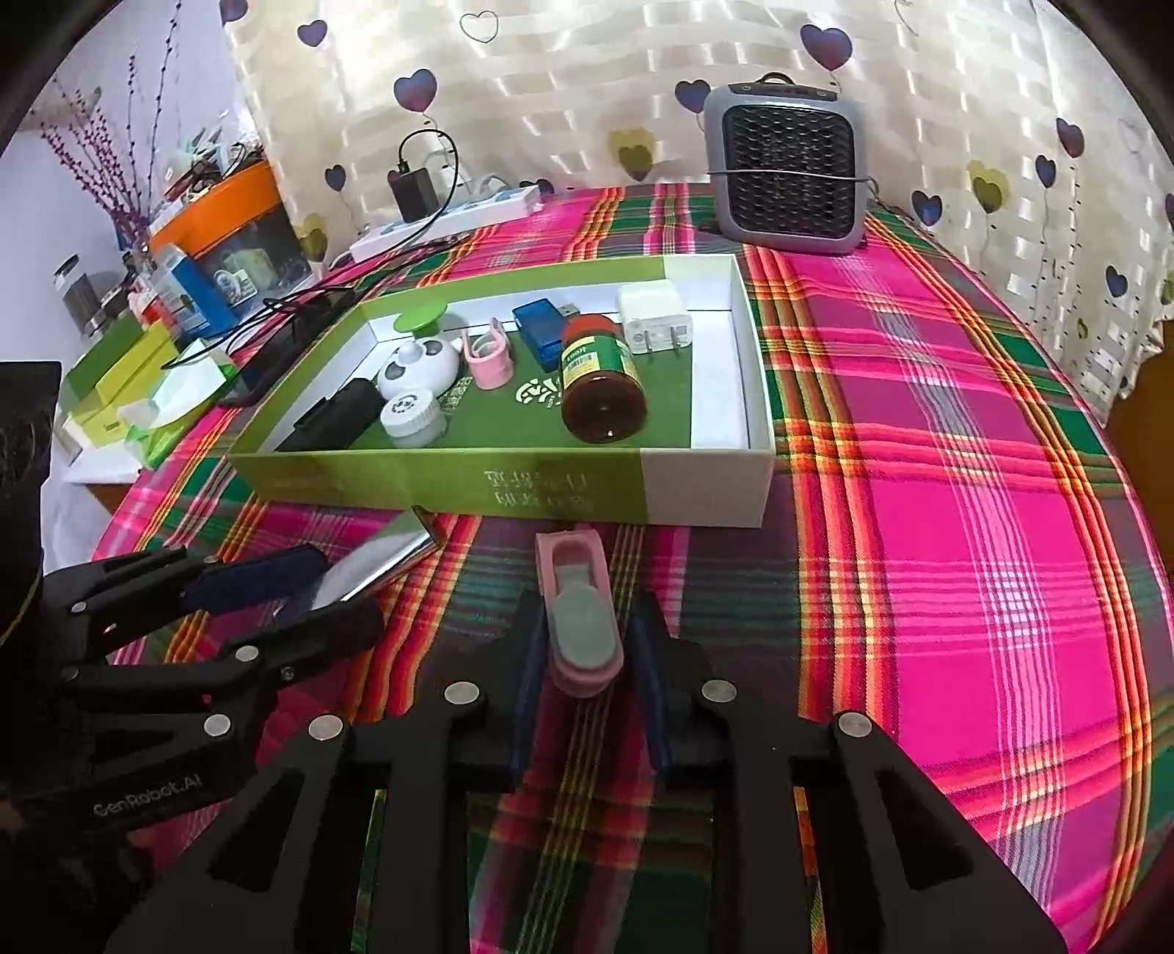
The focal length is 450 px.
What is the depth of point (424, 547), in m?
0.153
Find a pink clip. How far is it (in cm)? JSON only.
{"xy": [585, 657], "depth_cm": 10.3}
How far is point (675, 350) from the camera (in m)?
0.207
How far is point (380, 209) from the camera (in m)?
0.540
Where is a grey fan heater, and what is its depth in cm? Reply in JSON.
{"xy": [784, 147], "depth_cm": 21.4}
